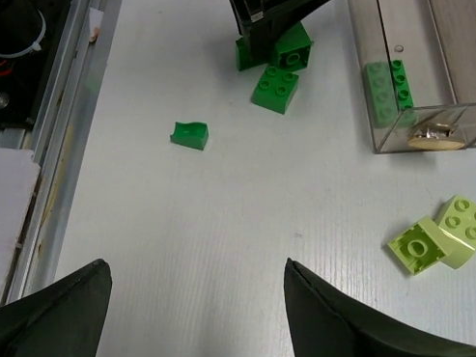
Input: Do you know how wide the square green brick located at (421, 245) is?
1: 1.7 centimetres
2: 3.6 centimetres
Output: 2: 3.6 centimetres
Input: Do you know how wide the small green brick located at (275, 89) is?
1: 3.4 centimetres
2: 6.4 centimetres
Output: 1: 3.4 centimetres
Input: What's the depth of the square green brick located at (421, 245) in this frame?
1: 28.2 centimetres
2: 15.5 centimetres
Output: 1: 28.2 centimetres
